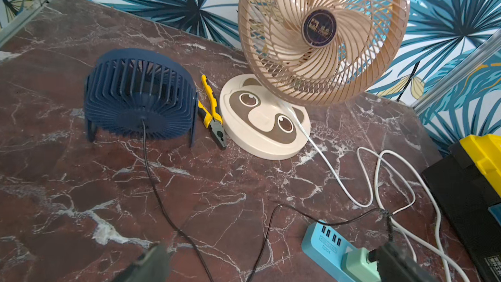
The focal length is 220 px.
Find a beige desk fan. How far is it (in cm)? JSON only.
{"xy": [323, 4], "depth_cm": 28.9}
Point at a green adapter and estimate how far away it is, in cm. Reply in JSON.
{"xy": [358, 260], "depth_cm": 31.5}
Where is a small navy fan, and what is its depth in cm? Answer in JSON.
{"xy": [139, 88], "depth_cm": 25.7}
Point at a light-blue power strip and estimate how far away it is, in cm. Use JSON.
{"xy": [325, 245], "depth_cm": 35.0}
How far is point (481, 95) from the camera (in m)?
0.729
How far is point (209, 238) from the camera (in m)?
0.314
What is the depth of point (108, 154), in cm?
32.4
